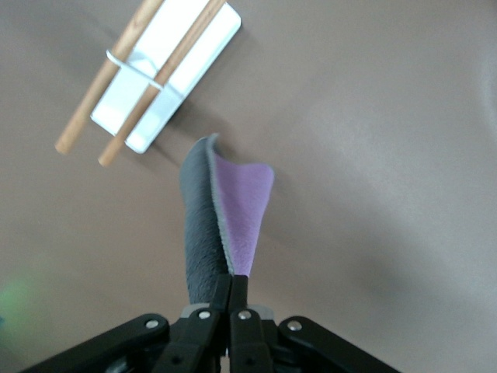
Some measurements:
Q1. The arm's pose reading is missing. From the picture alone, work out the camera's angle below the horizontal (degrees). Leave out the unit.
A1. 67

